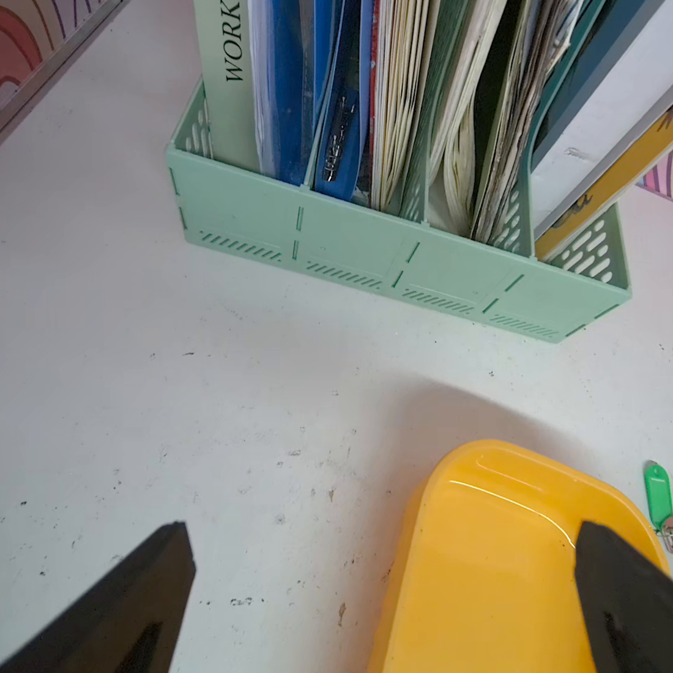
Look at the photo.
Prompt: Check whether the mint-green file holder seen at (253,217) sits less than 0.1 m away from the jaw tips. Write 1 for yes and 0 for no.
Response: 0

Prompt: Are my fingertips within 0.6 m of the green tag? Write 1 for yes and 0 for no.
Response: 1

